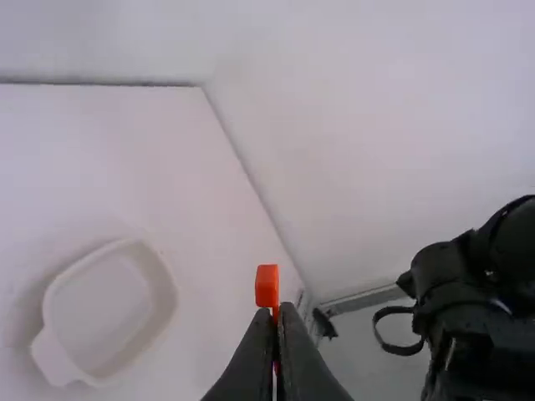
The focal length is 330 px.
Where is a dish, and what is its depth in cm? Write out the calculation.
Location: (104, 304)
Opposite edges: (38, 366), (162, 261)
Size in the image = √((162 - 38)² + (366 - 261)²) = 162 px
Physical size ≈ 21.0 cm
Depth = focal length × physical size / size in the image = 330 × 21.0 / 162 = 42.8 cm
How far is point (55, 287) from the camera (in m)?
0.35
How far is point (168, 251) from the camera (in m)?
0.58
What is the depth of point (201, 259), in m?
0.65
